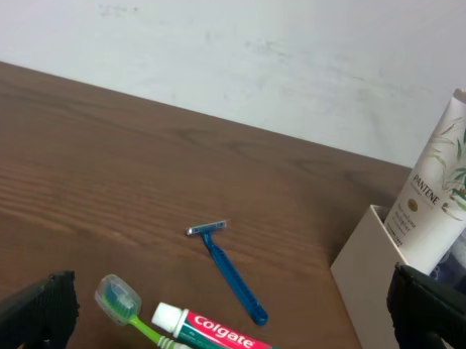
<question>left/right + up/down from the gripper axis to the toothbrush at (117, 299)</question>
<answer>8.2cm left, 12.5cm down</answer>
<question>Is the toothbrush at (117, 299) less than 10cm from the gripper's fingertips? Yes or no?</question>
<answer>no</answer>
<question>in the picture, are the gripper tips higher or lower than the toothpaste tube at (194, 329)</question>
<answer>higher</answer>
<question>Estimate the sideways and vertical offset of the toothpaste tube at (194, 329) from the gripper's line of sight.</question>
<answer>2.3cm left, 14.1cm down</answer>
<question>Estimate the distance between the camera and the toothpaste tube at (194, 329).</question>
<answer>around 24.2cm</answer>
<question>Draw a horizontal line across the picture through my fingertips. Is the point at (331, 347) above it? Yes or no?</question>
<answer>no</answer>
